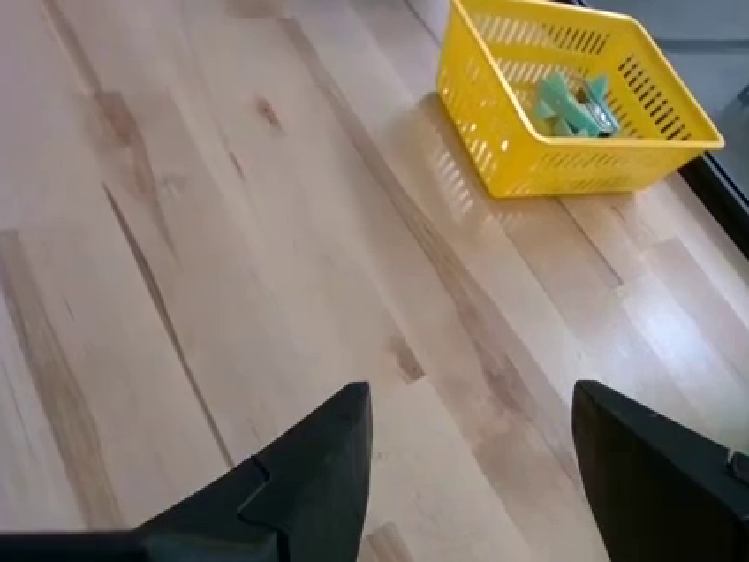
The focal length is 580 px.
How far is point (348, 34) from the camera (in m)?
0.340
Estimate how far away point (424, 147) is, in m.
0.317
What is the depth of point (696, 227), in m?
0.388
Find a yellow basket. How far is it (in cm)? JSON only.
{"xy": [514, 41], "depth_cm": 34.7}
